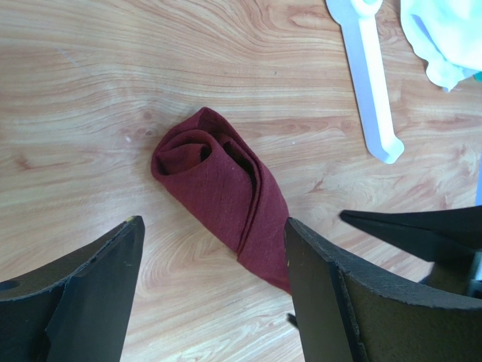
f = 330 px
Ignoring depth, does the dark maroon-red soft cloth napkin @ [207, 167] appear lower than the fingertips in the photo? no
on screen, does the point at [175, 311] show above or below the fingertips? below
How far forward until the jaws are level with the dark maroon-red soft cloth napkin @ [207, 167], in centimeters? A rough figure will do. 6
